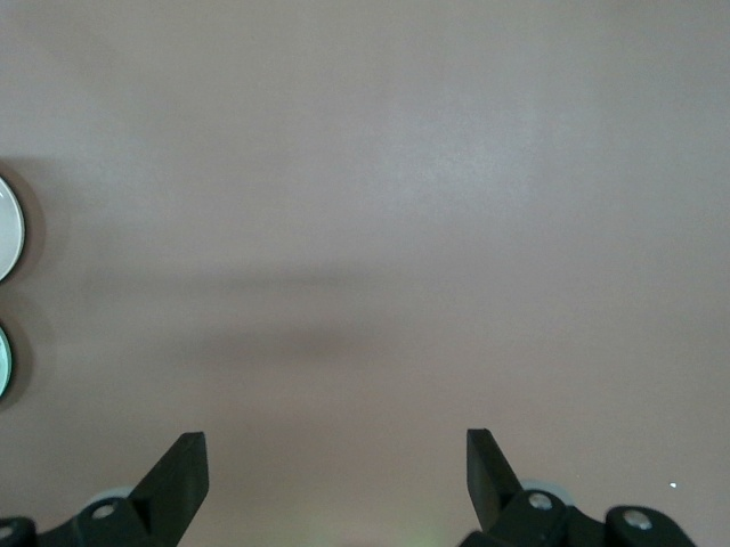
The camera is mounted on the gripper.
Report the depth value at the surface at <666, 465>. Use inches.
approx. 25.5 inches
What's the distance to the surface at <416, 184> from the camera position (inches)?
approx. 23.7 inches
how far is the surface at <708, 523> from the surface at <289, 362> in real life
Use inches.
approx. 26.4 inches
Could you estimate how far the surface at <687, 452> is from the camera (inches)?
approx. 25.3 inches
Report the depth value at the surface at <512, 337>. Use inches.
approx. 24.7 inches
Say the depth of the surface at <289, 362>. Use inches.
approx. 25.4 inches
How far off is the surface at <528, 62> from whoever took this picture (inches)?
approx. 22.6 inches
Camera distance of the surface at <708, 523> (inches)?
approx. 25.9 inches
